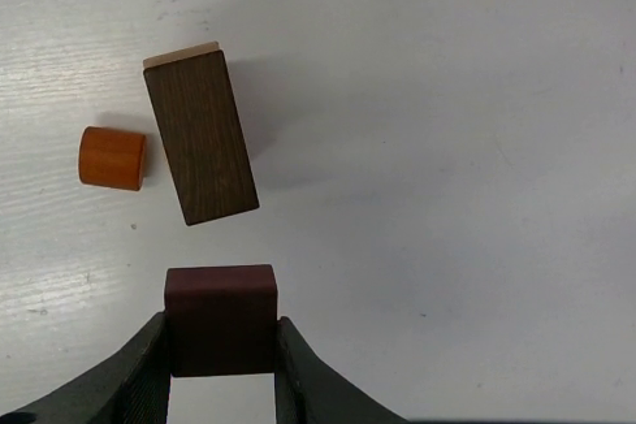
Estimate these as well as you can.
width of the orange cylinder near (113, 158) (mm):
32
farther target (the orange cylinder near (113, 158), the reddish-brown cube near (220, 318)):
orange cylinder
